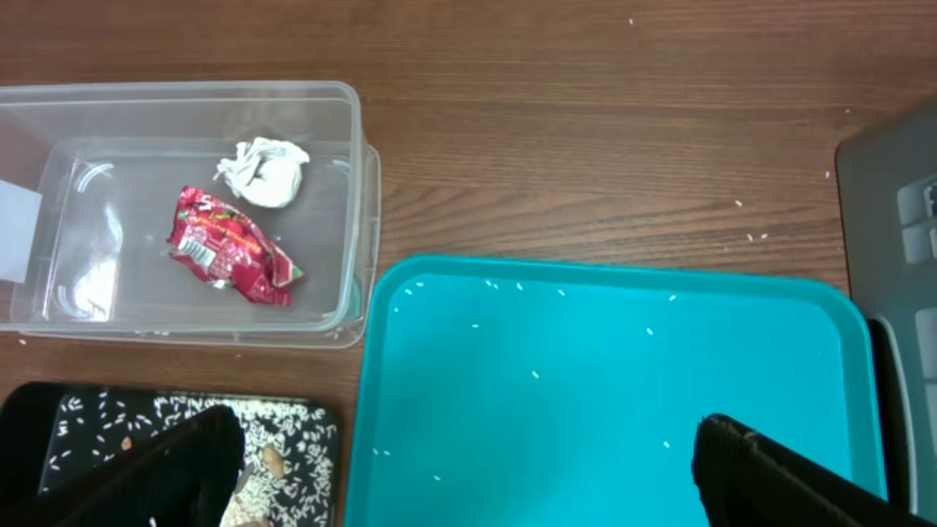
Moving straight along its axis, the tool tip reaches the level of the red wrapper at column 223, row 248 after 12 in.
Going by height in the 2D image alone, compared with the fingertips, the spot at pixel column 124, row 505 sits lower.
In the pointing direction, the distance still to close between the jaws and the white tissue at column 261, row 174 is 13 in.
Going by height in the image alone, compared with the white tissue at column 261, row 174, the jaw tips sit lower.
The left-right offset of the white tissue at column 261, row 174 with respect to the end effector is 7 in to the left.
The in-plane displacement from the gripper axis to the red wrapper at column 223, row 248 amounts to 8 in to the left and 4 in down.
